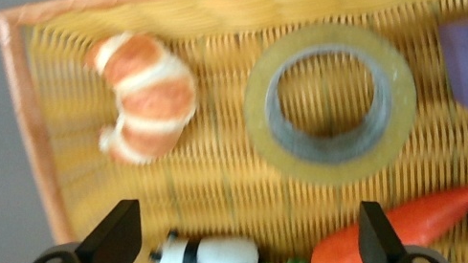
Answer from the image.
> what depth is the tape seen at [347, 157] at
Approximately 0.259 m.
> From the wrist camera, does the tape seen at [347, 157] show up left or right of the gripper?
Right.
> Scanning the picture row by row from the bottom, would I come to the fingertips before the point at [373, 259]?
No.
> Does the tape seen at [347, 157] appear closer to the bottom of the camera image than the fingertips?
No.
